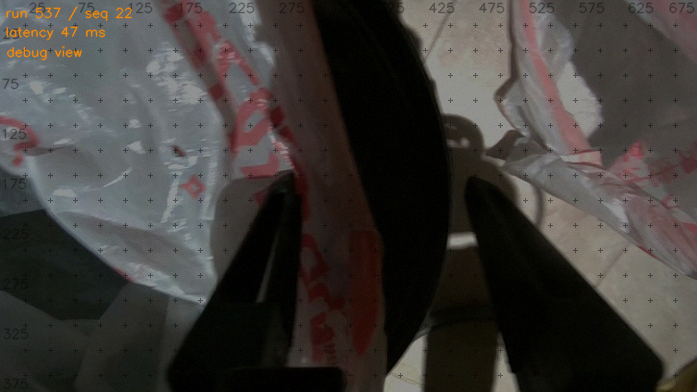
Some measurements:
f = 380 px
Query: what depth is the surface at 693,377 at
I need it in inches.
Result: I'd say 17.9 in.
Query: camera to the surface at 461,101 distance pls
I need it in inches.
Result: Roughly 15.2 in from the viewpoint.
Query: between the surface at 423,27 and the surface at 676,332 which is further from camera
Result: The surface at 676,332, by depth.
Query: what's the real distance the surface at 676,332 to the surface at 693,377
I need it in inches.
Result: 2.5 in or so.
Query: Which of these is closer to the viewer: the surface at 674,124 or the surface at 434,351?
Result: It looks like the surface at 674,124 is nearer.
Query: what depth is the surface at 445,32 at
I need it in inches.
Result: It's about 14.5 in away.
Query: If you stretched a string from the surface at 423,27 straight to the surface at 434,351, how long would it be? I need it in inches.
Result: It's about 15.7 in.
